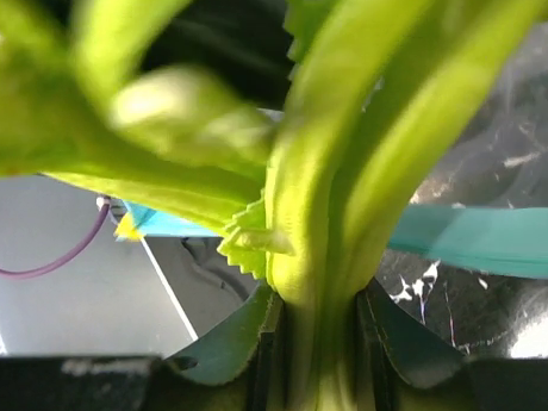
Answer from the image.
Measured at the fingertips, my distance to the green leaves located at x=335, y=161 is 2 inches.
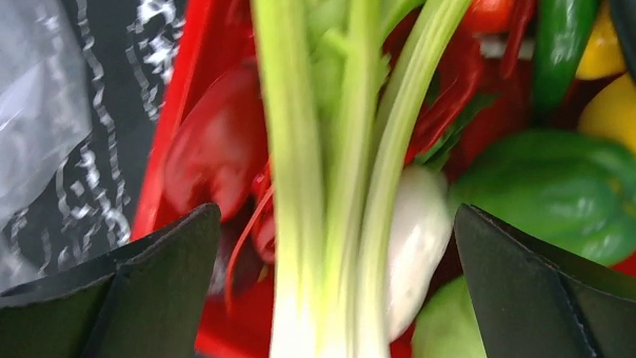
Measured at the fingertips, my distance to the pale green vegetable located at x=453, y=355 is 5 inches.
